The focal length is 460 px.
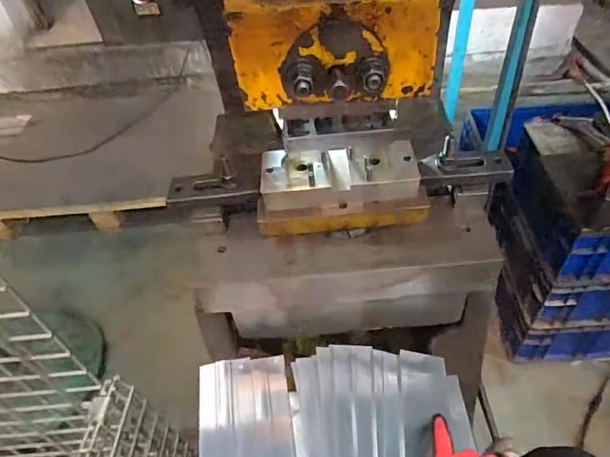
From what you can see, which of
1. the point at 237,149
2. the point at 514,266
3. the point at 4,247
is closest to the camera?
the point at 237,149

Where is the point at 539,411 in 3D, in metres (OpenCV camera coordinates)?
(0.494, 0.386, 0.941)

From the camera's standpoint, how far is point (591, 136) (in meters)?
0.89

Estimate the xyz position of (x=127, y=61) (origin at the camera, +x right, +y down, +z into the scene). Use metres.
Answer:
(-0.620, -0.588, 1.671)

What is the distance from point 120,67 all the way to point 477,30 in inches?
52.15

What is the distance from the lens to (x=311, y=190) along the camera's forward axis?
0.55 metres

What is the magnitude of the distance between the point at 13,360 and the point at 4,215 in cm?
101.0

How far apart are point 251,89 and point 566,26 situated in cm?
177.4

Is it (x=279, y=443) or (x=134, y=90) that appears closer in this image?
(x=279, y=443)

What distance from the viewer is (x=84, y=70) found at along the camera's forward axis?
5.996 feet

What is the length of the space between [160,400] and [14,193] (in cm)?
78.4

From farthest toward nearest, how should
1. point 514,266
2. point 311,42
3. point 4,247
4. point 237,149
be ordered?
point 4,247 > point 514,266 > point 237,149 > point 311,42

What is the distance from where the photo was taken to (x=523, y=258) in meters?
0.99

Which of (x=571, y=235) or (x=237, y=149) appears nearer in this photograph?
(x=237, y=149)

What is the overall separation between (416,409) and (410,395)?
1.9cm

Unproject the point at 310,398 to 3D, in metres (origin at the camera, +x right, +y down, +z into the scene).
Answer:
(0.007, 0.207, 0.561)

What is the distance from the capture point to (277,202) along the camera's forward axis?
548mm

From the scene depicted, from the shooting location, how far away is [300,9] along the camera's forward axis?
35.3 cm

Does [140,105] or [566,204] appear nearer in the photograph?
[566,204]

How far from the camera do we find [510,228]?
3.318 feet

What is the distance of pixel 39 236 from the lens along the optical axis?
4.805ft

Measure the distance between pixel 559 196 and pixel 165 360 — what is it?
3.517 ft

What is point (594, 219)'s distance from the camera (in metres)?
0.73
